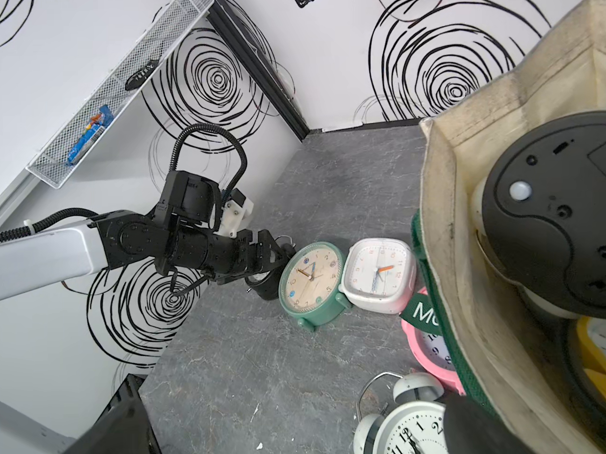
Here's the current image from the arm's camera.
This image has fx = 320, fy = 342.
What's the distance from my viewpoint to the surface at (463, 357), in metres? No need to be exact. 0.16
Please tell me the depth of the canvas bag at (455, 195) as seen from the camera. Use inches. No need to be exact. 9
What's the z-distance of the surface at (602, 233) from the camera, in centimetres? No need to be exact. 19
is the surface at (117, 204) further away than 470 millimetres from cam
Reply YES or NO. YES
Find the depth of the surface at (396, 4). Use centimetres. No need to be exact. 52
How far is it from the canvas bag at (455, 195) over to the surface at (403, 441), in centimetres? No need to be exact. 22
